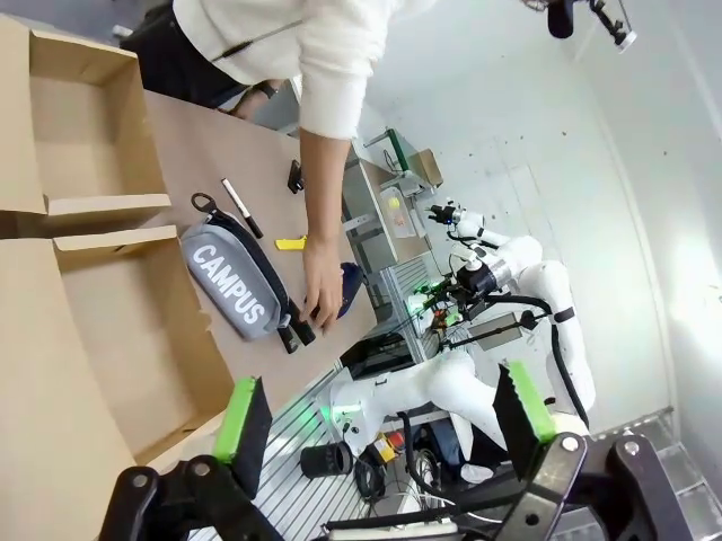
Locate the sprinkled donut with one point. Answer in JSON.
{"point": null}
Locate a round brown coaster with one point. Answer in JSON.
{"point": null}
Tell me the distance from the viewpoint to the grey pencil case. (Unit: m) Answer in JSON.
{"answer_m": 0.63}
